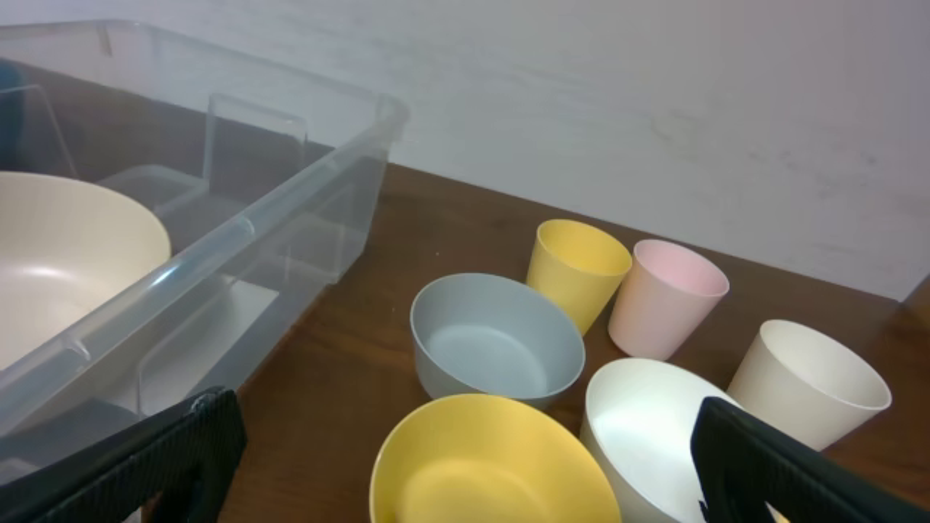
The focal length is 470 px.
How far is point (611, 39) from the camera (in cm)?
51.1
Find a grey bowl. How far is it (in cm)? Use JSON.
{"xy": [496, 336], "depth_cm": 37.0}
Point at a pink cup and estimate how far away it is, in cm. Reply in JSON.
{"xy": [673, 288], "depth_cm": 34.2}
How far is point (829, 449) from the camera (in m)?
0.357
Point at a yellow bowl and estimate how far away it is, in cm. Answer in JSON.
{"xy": [483, 462], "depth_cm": 27.0}
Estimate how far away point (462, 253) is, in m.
0.471
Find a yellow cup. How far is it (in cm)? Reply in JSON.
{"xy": [579, 241], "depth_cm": 39.3}
